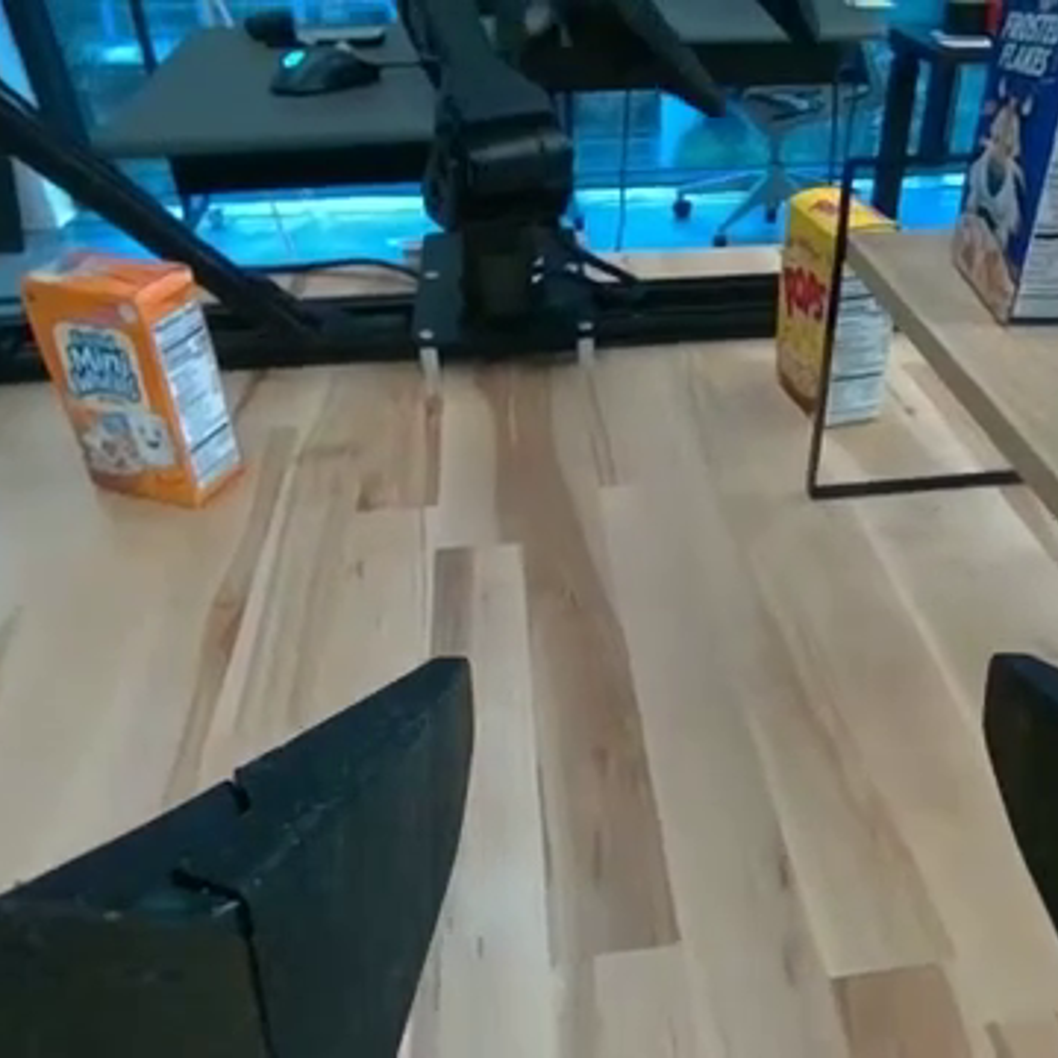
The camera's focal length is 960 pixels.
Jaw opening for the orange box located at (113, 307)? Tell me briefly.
Probably around 8.2 cm.
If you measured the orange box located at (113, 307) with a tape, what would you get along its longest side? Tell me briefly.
About 13.1 cm, I think.
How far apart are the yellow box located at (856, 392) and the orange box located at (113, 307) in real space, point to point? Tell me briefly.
40.4 cm or so.
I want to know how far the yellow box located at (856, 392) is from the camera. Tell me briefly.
58.0 cm, roughly.
